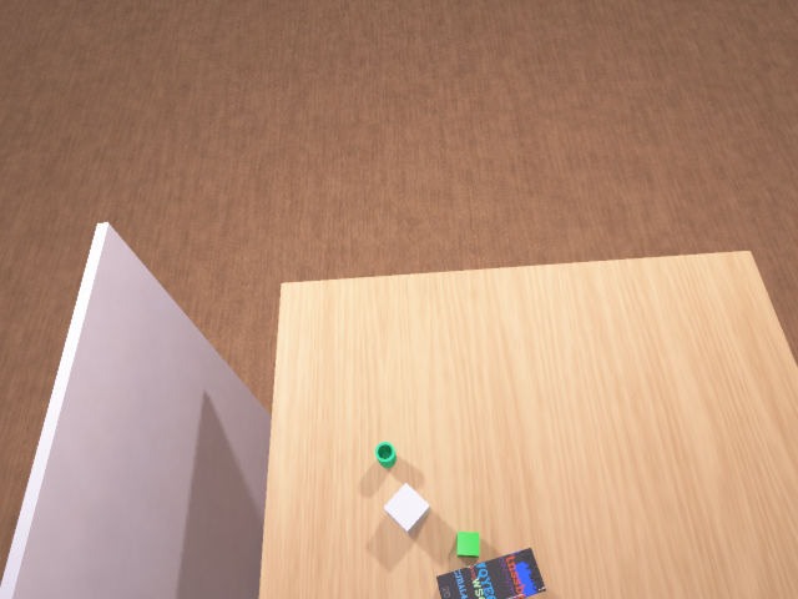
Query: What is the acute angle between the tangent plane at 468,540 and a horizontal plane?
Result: 0°
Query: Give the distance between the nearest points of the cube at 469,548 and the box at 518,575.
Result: 2.1 cm
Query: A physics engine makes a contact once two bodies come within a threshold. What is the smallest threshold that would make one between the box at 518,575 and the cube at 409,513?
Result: 8.7 cm
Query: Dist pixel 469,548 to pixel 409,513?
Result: 10.9 cm
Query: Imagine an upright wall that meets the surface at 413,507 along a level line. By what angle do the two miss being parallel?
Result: 90°
